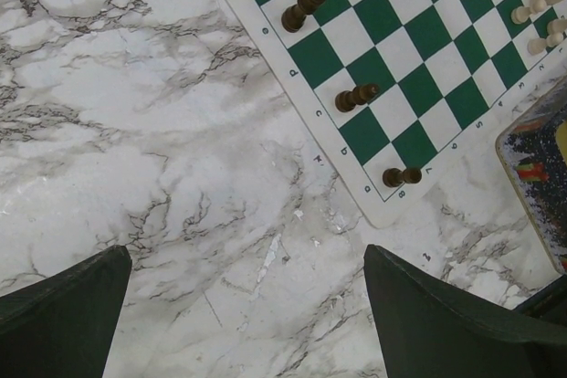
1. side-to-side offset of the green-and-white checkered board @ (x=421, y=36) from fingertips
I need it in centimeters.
right: 14.9 cm
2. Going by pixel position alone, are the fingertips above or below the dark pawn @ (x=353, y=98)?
below
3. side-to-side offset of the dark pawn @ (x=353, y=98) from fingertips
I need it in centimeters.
right: 7.6 cm
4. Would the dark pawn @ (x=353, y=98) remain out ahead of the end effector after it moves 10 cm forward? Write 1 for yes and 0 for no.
1
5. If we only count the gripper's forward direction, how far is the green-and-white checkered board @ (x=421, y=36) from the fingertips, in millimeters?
258 mm
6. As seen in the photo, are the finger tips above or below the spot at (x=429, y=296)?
above
